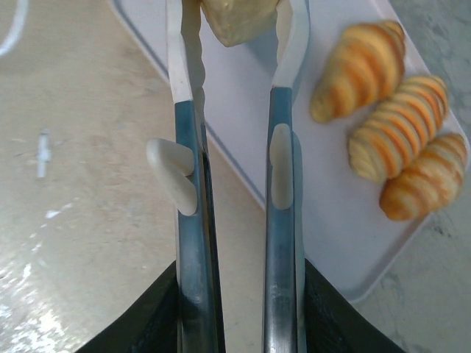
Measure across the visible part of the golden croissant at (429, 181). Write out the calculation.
Real size ≈ 5.9 cm
Endpoints: (412, 162), (449, 203)
Apparent size = √((449 - 412)² + (203 - 162)²) = 55 px
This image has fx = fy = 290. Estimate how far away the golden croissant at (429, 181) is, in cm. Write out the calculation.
Distance from the camera = focal length × real size / apparent size = 290 × 5.9 / 55 = 31.1 cm
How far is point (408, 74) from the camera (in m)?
0.344
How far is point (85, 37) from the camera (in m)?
0.232
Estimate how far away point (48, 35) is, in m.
0.224
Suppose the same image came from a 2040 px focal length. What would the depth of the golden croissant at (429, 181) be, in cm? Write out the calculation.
Distance from the camera = focal length × real size / apparent size = 2040 × 5.9 / 55 = 218.8 cm
